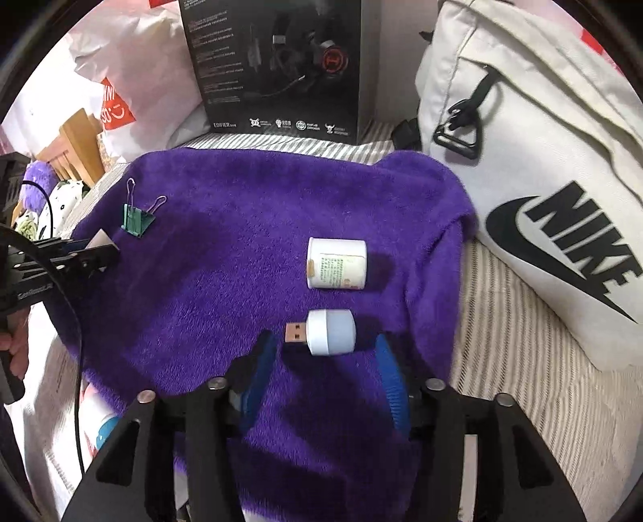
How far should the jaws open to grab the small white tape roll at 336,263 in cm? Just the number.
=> 3.1
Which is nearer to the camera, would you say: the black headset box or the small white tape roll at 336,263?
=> small white tape roll
